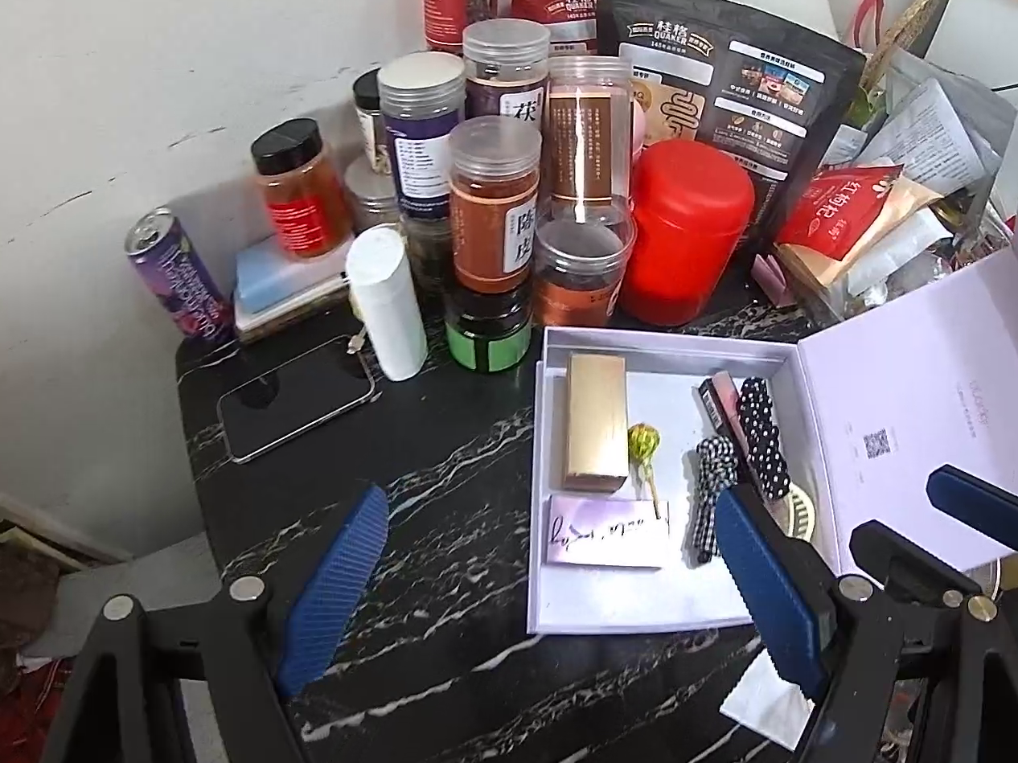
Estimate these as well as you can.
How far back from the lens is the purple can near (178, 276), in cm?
32.4
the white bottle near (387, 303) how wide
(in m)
0.045
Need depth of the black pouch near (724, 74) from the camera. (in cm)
35.3
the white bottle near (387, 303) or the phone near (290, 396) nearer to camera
white bottle
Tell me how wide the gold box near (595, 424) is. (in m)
0.046
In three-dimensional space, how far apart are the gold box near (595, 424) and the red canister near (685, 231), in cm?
15.9
